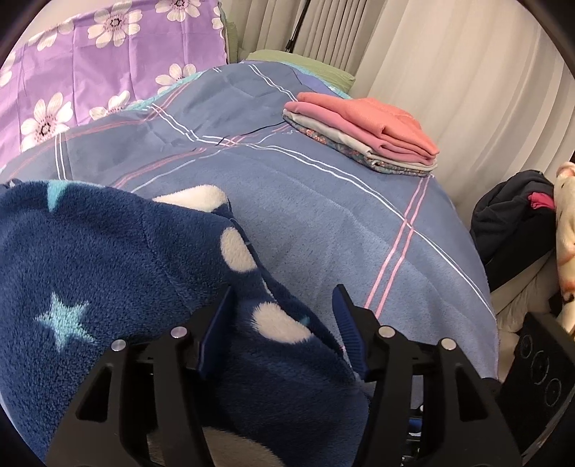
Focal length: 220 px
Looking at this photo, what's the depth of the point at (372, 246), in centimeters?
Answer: 22.1
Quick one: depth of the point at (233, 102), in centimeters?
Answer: 48.0
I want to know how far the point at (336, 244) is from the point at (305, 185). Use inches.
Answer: 3.2
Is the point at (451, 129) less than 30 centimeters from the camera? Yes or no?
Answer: No.
